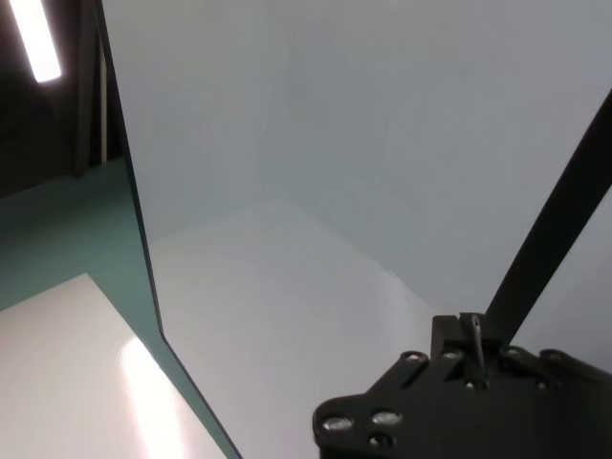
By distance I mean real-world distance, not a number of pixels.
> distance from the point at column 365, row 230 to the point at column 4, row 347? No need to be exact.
4 ft.
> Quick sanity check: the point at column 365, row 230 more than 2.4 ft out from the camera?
No.
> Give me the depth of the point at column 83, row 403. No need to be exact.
4 ft.
